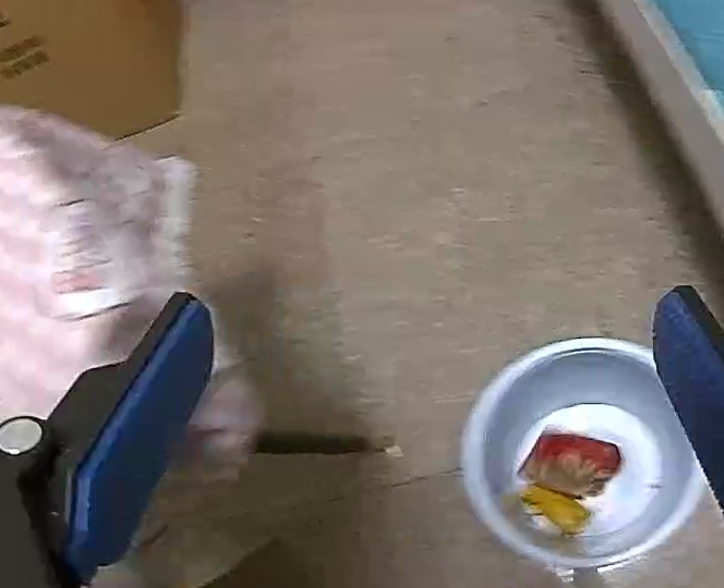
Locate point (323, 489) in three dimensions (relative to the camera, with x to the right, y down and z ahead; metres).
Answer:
(-0.061, 0.296, 0.982)

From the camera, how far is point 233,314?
1.13 m

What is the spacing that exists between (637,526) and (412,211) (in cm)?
61.3

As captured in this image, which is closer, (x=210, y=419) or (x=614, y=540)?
(x=210, y=419)

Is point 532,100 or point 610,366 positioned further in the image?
point 532,100

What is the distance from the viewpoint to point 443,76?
1.18 metres

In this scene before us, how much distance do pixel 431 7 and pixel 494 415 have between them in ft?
2.89

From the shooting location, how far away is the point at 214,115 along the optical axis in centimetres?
130.9

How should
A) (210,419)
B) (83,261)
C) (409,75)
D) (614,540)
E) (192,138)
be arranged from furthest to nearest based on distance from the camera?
(192,138)
(409,75)
(614,540)
(210,419)
(83,261)

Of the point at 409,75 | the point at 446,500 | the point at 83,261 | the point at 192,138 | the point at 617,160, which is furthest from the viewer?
the point at 192,138

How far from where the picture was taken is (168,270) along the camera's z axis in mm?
407

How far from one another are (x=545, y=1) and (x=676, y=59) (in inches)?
25.08

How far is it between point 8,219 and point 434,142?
86.3cm

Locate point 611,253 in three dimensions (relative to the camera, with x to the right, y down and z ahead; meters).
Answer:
(0.373, -0.052, 0.969)

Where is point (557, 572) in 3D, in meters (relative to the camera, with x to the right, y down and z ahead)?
(0.249, 0.395, 0.843)

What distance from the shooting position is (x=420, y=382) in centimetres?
99.8

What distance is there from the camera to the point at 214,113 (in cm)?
131.2

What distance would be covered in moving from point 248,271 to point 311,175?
206 millimetres

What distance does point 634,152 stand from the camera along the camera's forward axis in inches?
39.73

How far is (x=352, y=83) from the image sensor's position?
1233 millimetres

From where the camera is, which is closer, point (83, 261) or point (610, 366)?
point (83, 261)

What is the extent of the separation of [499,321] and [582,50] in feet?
1.72

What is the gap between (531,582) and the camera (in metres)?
0.85
